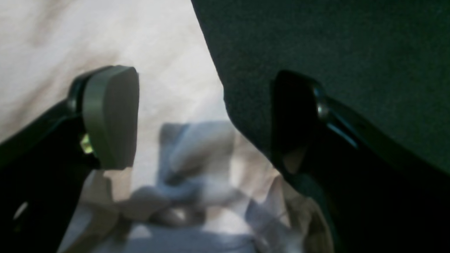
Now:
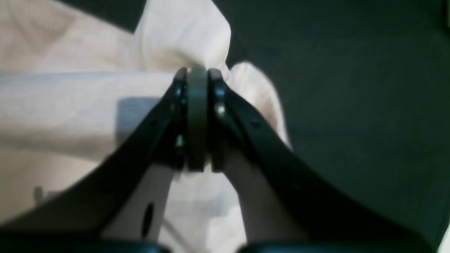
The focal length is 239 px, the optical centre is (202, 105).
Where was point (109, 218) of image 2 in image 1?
on the gripper
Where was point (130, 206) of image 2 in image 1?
on the gripper
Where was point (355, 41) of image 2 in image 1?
[438, 5]
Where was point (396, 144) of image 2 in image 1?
out of view
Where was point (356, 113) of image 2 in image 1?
out of view
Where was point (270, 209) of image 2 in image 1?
on the gripper
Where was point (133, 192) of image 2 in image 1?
on the gripper
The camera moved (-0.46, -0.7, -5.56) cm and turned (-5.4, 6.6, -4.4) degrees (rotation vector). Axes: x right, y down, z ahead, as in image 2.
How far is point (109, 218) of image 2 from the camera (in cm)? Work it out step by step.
Same point in image 1: it moves with the camera, so can't triangulate
Depth: about 4.8 cm
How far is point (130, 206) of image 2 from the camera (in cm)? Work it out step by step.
Same point in image 1: it moves with the camera, so can't triangulate
Depth: about 5.5 cm
